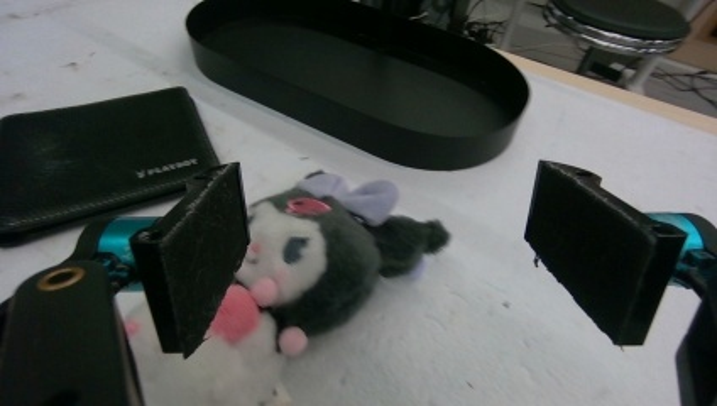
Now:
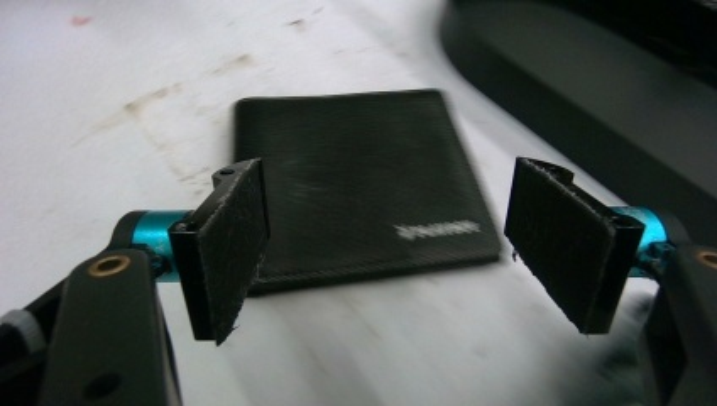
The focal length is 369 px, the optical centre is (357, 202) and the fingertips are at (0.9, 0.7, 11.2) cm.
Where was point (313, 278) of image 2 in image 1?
[65, 216]
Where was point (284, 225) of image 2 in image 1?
[38, 187]
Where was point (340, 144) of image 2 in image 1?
[93, 132]
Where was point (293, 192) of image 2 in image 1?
[47, 166]
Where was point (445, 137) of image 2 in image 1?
[183, 115]
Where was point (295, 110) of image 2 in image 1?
[55, 117]
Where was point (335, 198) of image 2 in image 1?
[86, 164]
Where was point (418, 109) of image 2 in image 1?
[162, 101]
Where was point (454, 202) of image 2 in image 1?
[184, 151]
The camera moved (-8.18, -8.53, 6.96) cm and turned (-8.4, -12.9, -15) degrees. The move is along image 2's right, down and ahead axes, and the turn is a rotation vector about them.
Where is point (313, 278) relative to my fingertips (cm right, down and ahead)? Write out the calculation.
In image 1: (65, 216)
Lens distortion: small
Without the rotation = (65, 216) rotated by (8.4, 12.9, 15) degrees = (189, 106)
Parallax in y = 106 − 278 = -172 px
Pixels from centre = 106 − 202 = -96 px
Depth = (focal length × move down − pixels from centre × move ahead) ÷ parallax = (369 × (-8.53) − (-96) × 6.96) ÷ (-172) = (-3147.57 − (-668.16)) ÷ (-172) = -2479.41 ÷ (-172) = 14.4 cm
Right of the camera = (x − centre x) × depth ÷ focal length = (313 − 357) × 14.4 ÷ 369 = -1.7 cm
Down from the camera = (y − centre y) × depth ÷ focal length = (278 − 202) × 14.4 ÷ 369 = 3.0 cm
From the fingertips = (right, down, depth) − fingertips = (-1.7, 3.0, 14.4) − (0.9, 0.7, 11.2) = (-2.6, 2.3, 3.2) cm
Between the fingers? no
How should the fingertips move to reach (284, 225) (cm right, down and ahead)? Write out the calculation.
In image 1: (38, 187)
Lens distortion: small
Without the rotation = (38, 187) rotated by (8.4, 12.9, 15) degrees = (173, 75)
Parallax in y = 75 − 225 = -150 px
Pixels from centre = 75 − 202 = -127 px
Depth = (focal length × move down − pixels from centre × move ahead) ÷ parallax = (369 × (-8.53) − (-127) × 6.96) ÷ (-150) = (-3147.57 − (-883.92)) ÷ (-150) = -2263.65 ÷ (-150) = 15.1 cm
Right of the camera = (x − centre x) × depth ÷ focal length = (284 − 357) × 15.1 ÷ 369 = -3.0 cm
Down from the camera = (y − centre y) × depth ÷ focal length = (225 − 202) × 15.1 ÷ 369 = 0.9 cm
From the fingertips = (right, down, depth) − fingertips = (-3.0, 0.9, 15.1) − (0.9, 0.7, 11.2) = (-3.9, 0.2, 3.9) cm
Between the fingers? no
